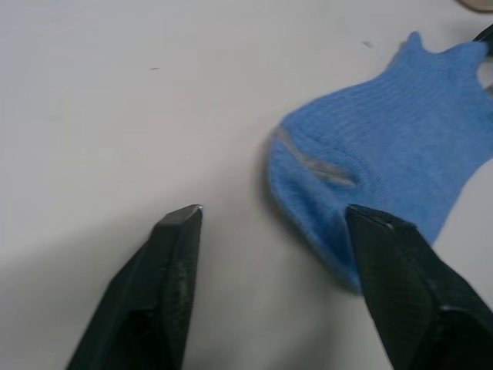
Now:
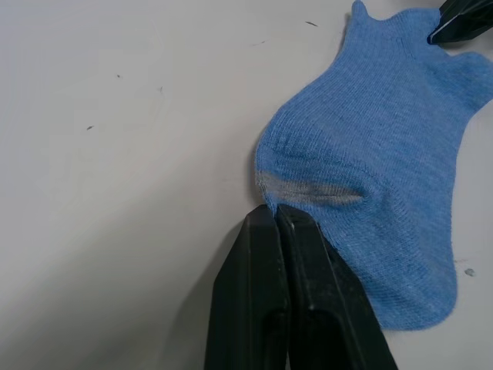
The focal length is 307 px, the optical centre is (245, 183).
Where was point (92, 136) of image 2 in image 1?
[150, 77]
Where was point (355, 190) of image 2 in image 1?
[352, 176]
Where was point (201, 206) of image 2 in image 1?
[218, 155]
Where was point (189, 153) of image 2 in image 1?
[222, 113]
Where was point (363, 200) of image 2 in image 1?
[355, 186]
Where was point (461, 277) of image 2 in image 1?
hidden
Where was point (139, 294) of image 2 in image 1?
[148, 202]
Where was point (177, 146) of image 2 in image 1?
[214, 105]
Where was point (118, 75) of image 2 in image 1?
[185, 39]
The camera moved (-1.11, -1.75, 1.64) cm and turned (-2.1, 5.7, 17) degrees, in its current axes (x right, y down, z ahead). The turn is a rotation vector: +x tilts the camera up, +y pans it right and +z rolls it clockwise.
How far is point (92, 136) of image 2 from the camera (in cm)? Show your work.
Same point in image 1: (150, 77)
Lens distortion: small
With the camera's turn undone = (150, 77) rotated by (2.1, -5.7, -17) degrees = (84, 99)
Disparity in y = 99 − 136 = -37 px
Pixels from centre = 99 − 183 = -84 px
Depth = (focal length × move down − pixels from centre × move ahead) / disparity = (307 × (-1.75) − (-84) × 1.64) / (-37) = (-537.25 − (-137.76)) / (-37) = -399.49 / (-37) = 10.8 cm
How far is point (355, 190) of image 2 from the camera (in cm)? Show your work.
Same point in image 1: (352, 176)
Lens distortion: small
With the camera's turn undone = (352, 176) rotated by (2.1, -5.7, -17) degrees = (311, 139)
Disparity in y = 139 − 190 = -51 px
Pixels from centre = 139 − 183 = -44 px
Depth = (focal length × move down − pixels from centre × move ahead) / disparity = (307 × (-1.75) − (-44) × 1.64) / (-51) = (-537.25 − (-72.16)) / (-51) = -465.09 / (-51) = 9.1 cm
